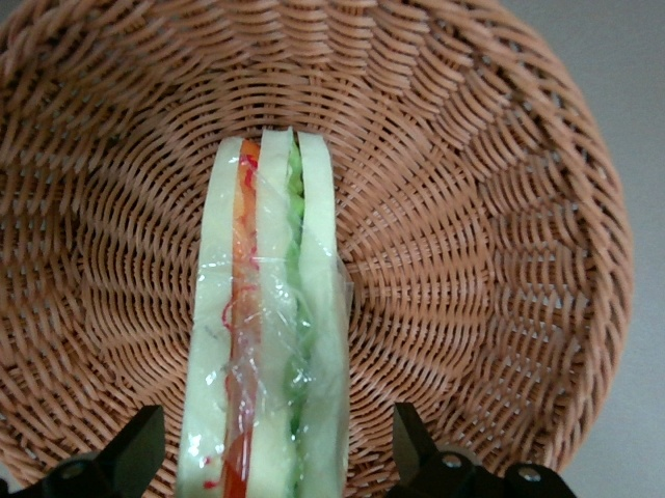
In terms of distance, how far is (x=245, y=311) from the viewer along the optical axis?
127 millimetres

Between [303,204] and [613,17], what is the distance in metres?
0.172

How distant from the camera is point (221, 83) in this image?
18.4cm

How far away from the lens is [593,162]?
14.9 cm

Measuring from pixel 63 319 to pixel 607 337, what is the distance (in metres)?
0.256

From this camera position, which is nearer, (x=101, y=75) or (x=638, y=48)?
(x=101, y=75)

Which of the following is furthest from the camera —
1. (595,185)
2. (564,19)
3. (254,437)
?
(564,19)

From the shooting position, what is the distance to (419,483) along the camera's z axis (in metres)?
0.098

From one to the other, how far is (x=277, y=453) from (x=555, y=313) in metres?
0.134

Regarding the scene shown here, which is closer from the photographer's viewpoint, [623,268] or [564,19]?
[623,268]

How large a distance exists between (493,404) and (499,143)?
0.414 ft

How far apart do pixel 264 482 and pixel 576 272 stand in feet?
0.467

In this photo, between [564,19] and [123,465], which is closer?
[123,465]

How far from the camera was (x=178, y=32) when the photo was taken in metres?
0.164

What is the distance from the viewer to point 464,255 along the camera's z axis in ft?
0.649

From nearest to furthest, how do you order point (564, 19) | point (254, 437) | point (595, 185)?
point (254, 437), point (595, 185), point (564, 19)

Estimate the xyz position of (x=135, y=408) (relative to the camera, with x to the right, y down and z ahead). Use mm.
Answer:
(-112, 87, 225)

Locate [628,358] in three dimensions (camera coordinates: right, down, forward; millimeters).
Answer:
(165, 59, 226)

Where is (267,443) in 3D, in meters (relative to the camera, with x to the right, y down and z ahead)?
(-0.019, 0.052, 0.110)

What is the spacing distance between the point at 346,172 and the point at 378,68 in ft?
0.154

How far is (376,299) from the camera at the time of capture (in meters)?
0.205

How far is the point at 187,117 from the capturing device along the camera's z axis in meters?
0.188

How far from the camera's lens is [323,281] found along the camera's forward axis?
139 millimetres
